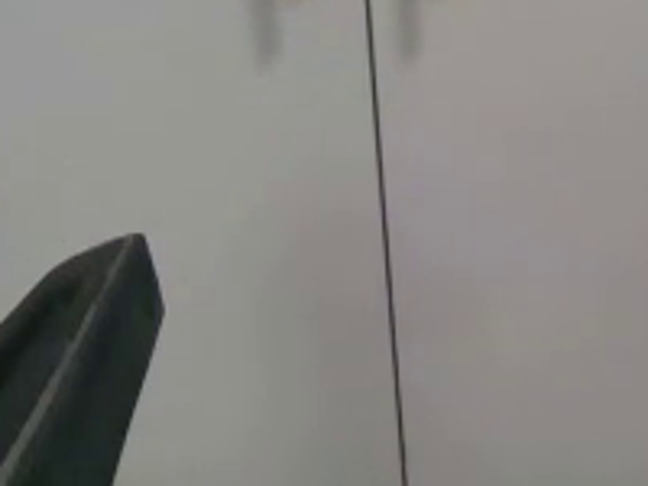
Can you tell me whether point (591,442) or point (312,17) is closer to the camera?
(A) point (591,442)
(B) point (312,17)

B

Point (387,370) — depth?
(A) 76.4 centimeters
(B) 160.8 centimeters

A

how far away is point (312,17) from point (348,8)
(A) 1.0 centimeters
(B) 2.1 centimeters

B

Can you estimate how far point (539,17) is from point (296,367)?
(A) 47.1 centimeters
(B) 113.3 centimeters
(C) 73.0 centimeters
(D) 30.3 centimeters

D

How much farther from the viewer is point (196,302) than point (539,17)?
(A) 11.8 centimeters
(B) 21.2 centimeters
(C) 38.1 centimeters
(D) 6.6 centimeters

A

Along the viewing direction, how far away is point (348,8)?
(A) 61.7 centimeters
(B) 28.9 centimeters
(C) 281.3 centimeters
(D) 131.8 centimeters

A

